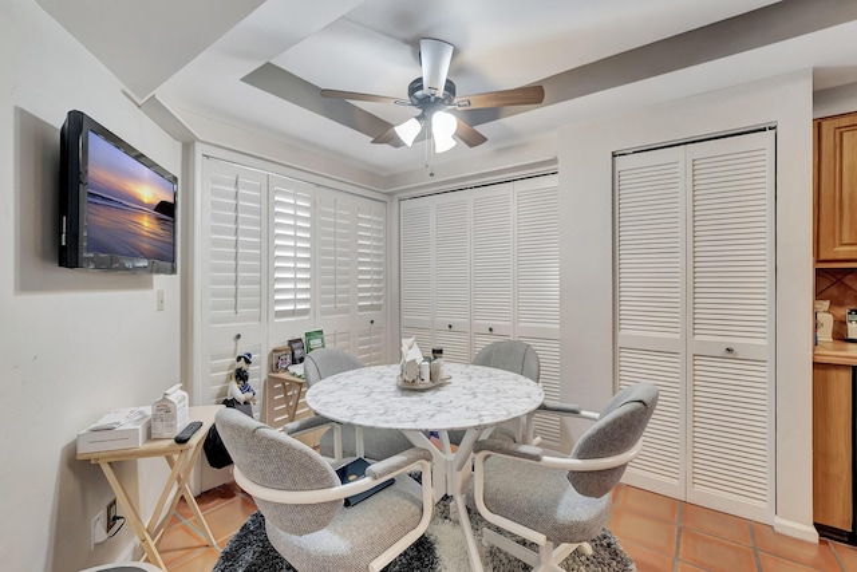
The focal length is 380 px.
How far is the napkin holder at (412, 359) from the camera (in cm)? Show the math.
Edges: (413, 336), (409, 383)
Real span ≈ 23.6 cm
Apparent span = sqrt((413 - 409)^2 + (383 - 336)^2) = 47 px
Depth = focal length * real span / apparent span = 380 * 23.6 / 47 = 190.8 cm
